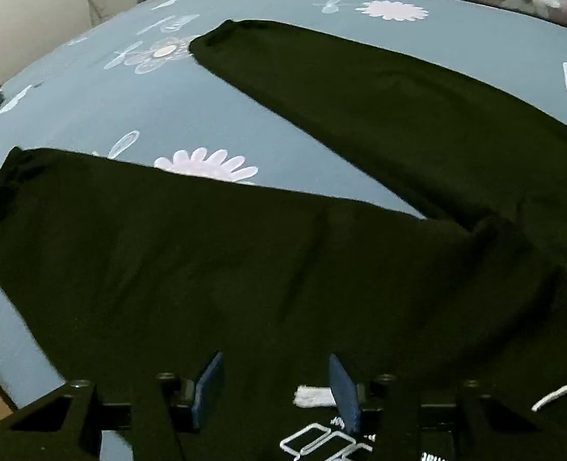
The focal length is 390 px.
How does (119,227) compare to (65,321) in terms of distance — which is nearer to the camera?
(65,321)

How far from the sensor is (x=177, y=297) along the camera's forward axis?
28.8cm

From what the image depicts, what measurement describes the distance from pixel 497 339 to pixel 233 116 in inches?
15.33

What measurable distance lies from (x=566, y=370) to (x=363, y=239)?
0.179 meters

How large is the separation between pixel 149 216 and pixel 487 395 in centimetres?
33.2

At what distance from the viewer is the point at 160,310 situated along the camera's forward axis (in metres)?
0.282

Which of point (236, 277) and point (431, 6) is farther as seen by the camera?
point (431, 6)

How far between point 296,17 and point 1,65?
1.612 metres

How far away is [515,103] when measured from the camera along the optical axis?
0.398 m

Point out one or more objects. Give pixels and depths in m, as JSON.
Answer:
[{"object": "blue flowered bed sheet", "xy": [166, 103], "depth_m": 0.537}, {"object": "black trousers", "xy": [238, 266], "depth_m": 0.299}]

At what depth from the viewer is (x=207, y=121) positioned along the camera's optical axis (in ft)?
1.567

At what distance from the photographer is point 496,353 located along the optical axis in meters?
0.215

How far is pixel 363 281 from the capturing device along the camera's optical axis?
271mm

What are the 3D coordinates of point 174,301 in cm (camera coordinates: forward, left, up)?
(28.7, 8.4, -5.3)

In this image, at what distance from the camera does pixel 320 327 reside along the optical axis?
254mm

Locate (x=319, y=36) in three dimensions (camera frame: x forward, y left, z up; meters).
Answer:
(0.600, -0.059, 0.329)

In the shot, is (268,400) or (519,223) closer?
(268,400)

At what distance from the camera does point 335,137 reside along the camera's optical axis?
39.9 centimetres
